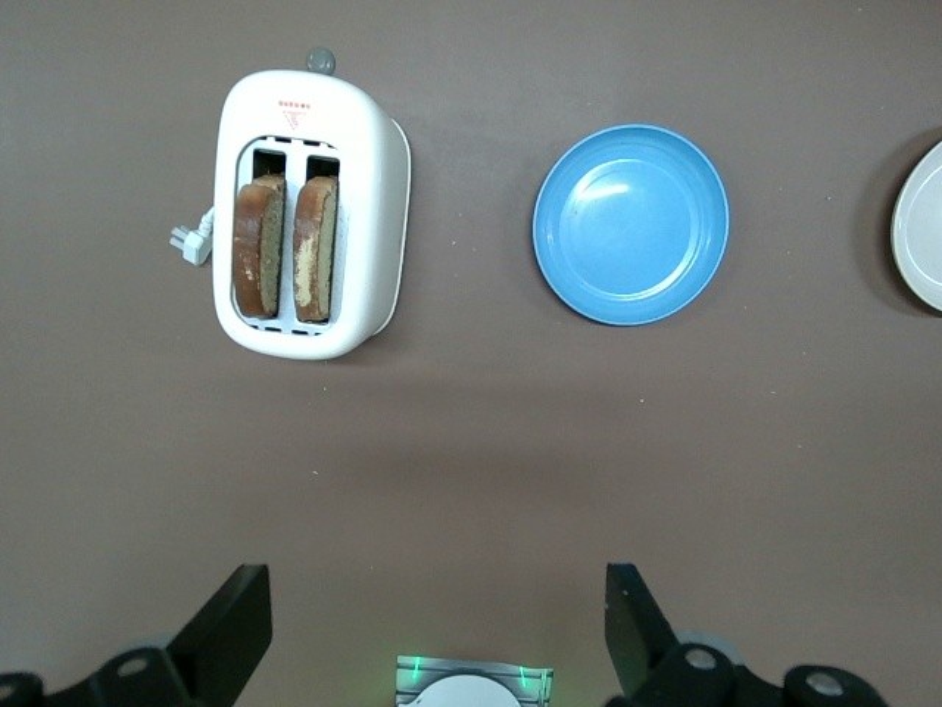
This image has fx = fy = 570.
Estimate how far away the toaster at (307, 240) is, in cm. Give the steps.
Real size ≈ 21.8 cm
Endpoints: (300, 359), (319, 74)
Apparent size = √((319 − 300)² + (359 − 74)²) = 286 px
Distance from the camera = focal length × real size ÷ apparent size = 570 × 21.8 ÷ 286 = 43.4 cm
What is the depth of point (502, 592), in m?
0.69
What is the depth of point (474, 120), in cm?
57.5
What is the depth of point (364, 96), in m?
0.43
